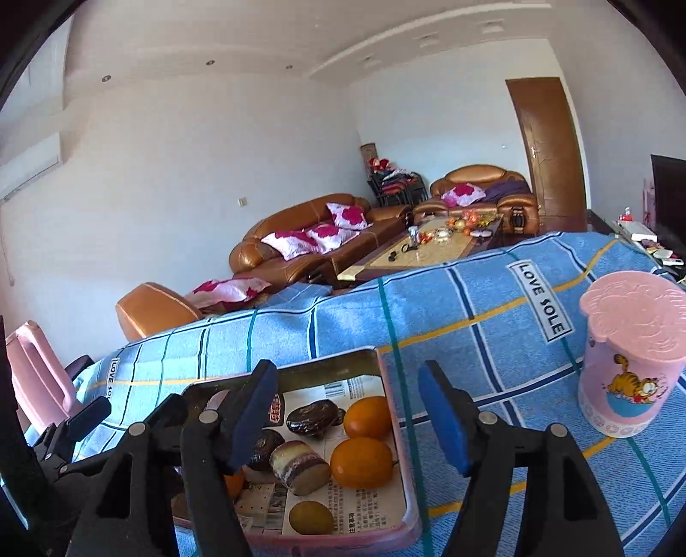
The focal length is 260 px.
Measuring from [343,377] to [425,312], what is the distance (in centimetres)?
9.8

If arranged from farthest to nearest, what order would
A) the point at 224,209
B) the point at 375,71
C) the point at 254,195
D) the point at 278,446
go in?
1. the point at 375,71
2. the point at 254,195
3. the point at 224,209
4. the point at 278,446

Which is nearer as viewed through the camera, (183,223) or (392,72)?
(183,223)

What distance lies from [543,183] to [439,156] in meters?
1.66

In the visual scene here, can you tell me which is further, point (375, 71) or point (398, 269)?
point (375, 71)

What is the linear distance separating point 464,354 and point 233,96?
134.69 inches

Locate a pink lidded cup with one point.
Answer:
(630, 356)

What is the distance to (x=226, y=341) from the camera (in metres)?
0.29

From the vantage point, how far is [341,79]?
3.29 metres

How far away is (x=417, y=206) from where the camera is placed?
313.9 centimetres

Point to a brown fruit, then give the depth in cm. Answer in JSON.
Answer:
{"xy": [311, 517], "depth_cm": 11.1}

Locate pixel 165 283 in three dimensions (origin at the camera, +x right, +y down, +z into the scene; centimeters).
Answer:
(-161.0, -10.1, 194.8)

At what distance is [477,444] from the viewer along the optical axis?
0.210ft

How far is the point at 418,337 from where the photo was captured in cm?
23.5

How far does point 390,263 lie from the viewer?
4.810ft

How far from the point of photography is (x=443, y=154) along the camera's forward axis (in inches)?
133.16

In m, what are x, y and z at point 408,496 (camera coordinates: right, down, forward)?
(0.028, 0.091, 0.091)

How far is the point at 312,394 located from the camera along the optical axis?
23.1cm

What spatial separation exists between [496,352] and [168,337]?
418mm
